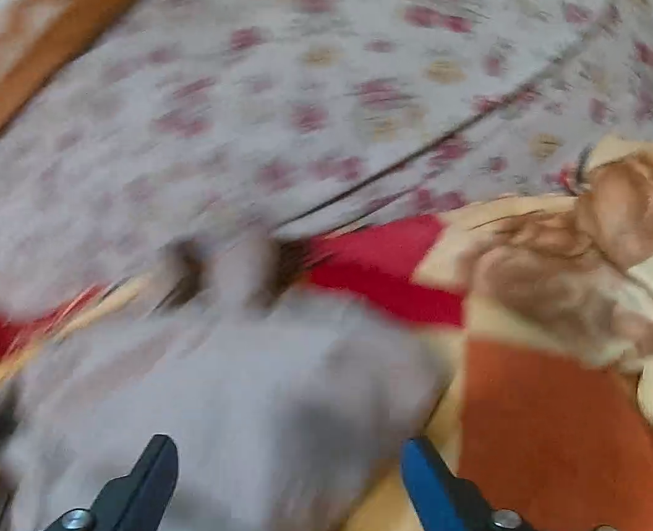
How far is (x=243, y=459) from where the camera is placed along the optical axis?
5.94 inches

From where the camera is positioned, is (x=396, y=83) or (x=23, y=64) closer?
(x=396, y=83)

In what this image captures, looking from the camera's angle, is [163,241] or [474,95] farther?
[163,241]

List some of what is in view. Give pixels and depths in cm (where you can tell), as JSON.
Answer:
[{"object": "jacket", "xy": [232, 399]}, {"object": "blanket", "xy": [558, 431], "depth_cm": 15.2}]

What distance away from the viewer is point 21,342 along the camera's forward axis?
0.477 m

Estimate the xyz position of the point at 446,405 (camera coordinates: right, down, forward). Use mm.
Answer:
(65, 71, 186)

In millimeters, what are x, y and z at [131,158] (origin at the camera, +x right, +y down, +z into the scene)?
(-205, -125, 366)

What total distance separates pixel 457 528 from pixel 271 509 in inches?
3.87

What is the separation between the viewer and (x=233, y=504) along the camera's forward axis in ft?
0.455

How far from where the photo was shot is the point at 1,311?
53.9 cm

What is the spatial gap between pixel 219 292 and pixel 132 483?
0.208m

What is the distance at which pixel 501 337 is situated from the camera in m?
0.206

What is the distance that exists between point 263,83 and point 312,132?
0.220ft

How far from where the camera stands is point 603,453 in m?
0.133

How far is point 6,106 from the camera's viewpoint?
36.7 cm

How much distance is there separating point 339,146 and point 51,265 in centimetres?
44.1

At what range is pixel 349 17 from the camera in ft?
0.927

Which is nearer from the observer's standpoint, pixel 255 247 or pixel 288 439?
pixel 288 439
